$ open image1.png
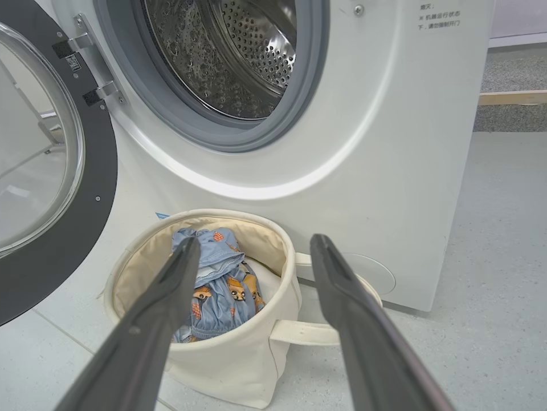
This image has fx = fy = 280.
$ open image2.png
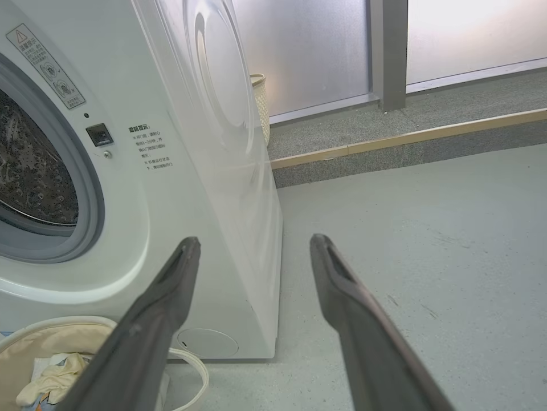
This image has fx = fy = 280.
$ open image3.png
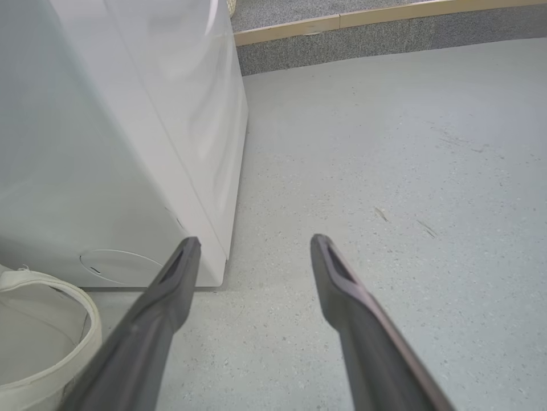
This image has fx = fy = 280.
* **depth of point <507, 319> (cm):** 34
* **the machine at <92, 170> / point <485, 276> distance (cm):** 47
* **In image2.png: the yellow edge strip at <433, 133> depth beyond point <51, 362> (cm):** 45
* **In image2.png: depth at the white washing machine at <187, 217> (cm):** 32
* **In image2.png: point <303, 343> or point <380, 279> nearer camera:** point <303, 343>
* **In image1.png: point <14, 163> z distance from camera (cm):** 37
